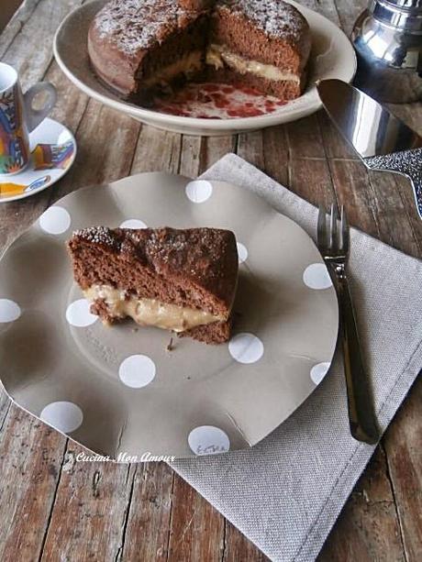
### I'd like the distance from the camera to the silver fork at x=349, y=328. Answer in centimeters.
47.8cm

